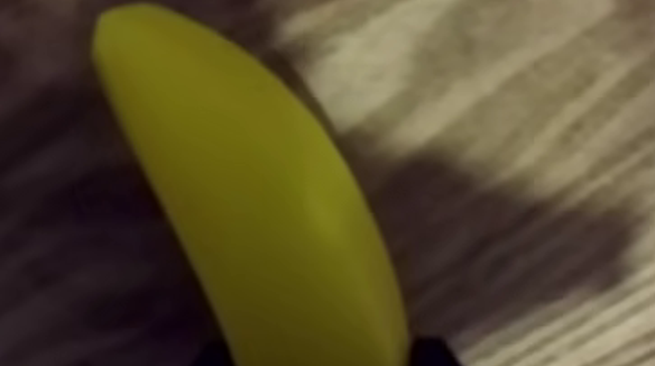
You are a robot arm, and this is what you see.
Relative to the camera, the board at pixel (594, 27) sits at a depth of 12.2 centimeters.
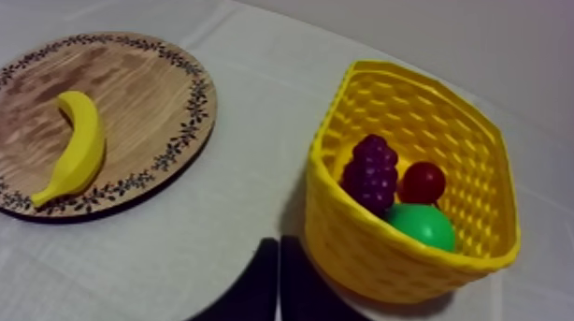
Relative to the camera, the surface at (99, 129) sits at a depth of 29.3 centimeters.
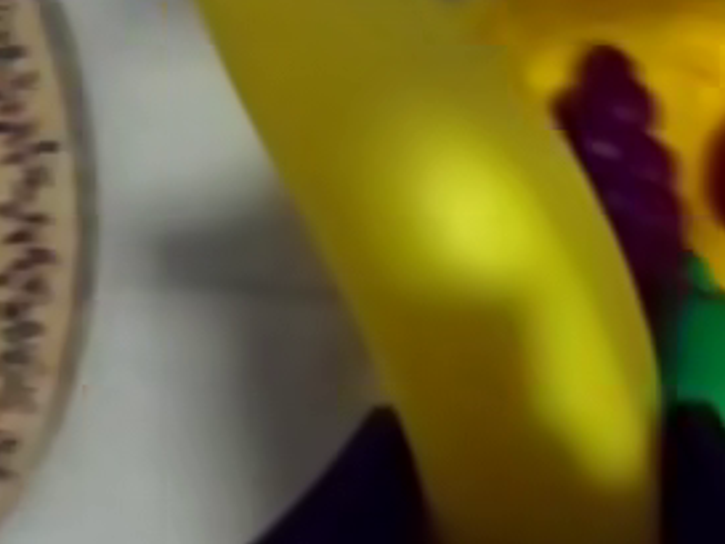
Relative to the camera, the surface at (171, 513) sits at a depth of 34.3 centimeters.
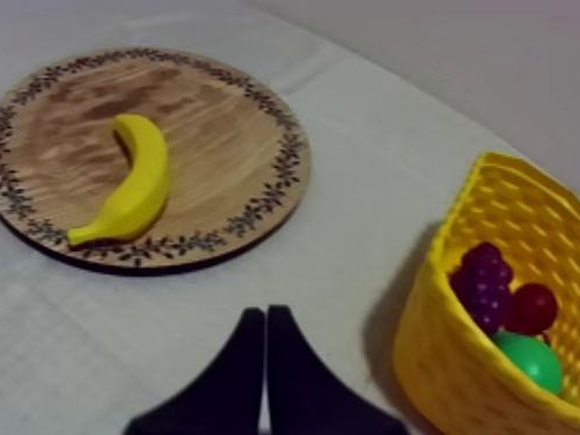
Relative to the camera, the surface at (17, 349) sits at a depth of 22.9 centimeters.
